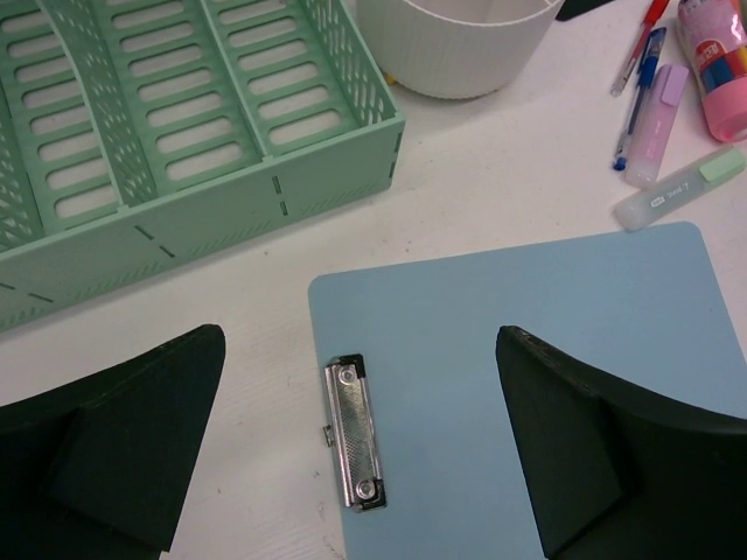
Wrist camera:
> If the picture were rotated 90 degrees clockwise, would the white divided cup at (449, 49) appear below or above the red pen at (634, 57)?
above
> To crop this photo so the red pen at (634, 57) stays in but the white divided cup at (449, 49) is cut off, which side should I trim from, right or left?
left
